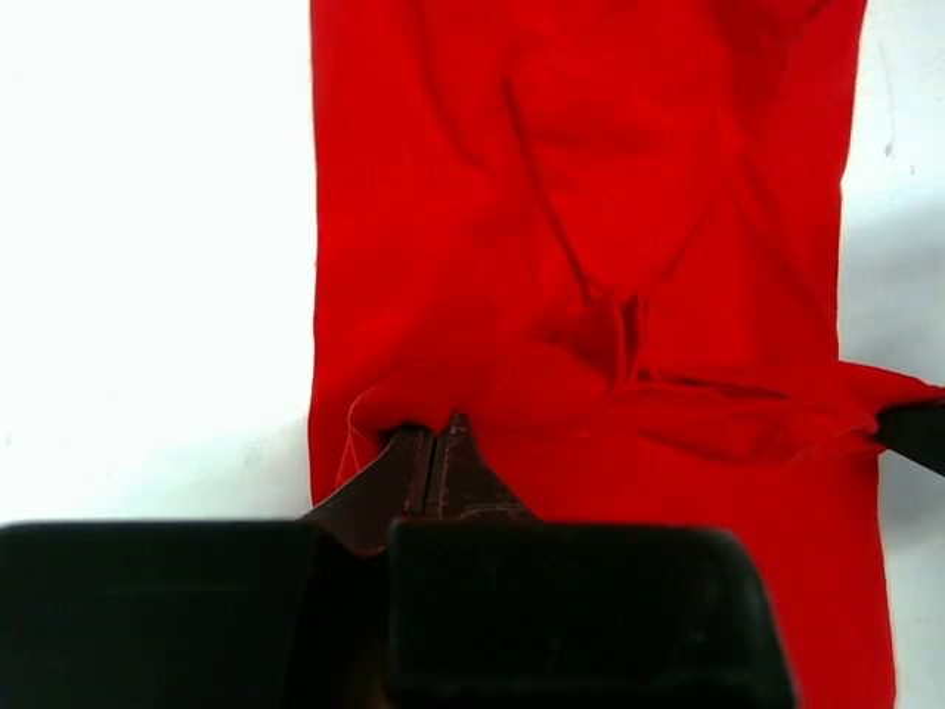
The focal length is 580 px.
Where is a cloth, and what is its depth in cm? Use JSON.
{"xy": [579, 198], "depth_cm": 23.6}
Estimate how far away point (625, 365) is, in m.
0.229
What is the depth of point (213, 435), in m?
0.215
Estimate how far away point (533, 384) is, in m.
0.219
